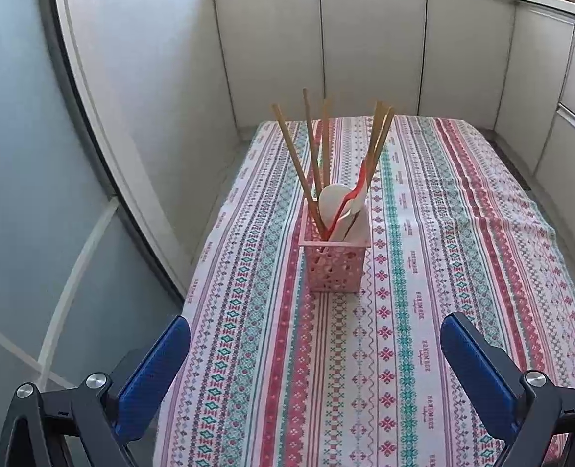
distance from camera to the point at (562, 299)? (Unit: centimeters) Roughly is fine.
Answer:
31 cm
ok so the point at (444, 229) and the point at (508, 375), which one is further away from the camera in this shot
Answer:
The point at (444, 229)
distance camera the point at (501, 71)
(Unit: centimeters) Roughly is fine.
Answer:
91 cm
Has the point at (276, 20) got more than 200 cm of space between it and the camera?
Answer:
No
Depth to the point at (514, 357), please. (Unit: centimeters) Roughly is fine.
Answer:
28 cm
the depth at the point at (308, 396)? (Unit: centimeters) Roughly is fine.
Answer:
30 cm
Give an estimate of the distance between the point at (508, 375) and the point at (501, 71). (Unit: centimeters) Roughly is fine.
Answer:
140 cm
